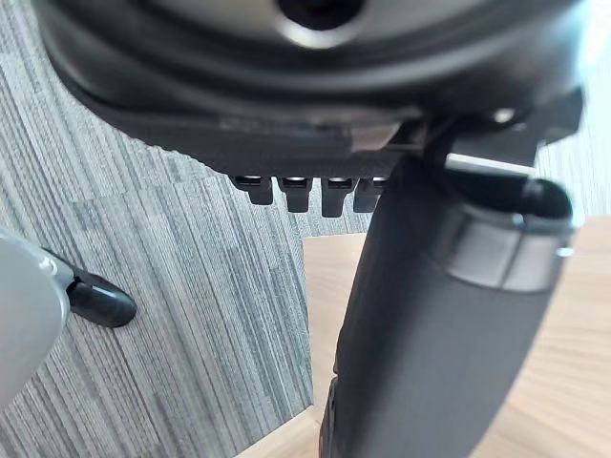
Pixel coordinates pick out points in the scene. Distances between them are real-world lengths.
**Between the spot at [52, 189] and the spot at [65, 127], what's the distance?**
I get 10.8 centimeters.

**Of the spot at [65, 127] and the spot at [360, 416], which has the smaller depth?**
The spot at [360, 416] sits closer.

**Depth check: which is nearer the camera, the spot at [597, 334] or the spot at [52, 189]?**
The spot at [597, 334] is nearer.

